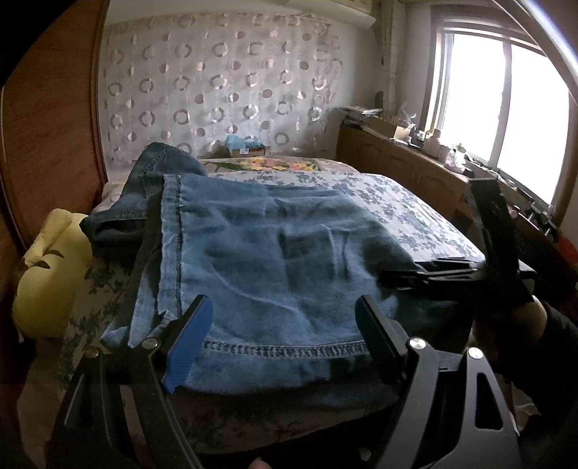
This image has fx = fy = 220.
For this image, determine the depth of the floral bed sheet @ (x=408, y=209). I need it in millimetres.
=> 436
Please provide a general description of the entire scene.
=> The scene shows a room with a patterned bed on which a large piece of blue denim-like fabric is spread out. A black gripper is visible in the foreground, and another black device is held at the right side. A wooden cabinet holding various items stands beneath a bright window, and a yellow object lies to the left of the bed.
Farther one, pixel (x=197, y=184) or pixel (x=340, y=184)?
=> pixel (x=340, y=184)
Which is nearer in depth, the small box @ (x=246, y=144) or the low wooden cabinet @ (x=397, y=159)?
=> low wooden cabinet
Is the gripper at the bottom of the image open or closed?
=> The gripper is open, with its two jaws spread well apart.
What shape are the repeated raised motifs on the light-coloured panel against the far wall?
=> The repeated motifs are ring-shaped.
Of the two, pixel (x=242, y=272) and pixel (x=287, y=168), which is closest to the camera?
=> pixel (x=242, y=272)
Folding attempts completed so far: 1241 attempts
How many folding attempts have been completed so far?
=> A total of 1241 folding attempts have been completed so far.
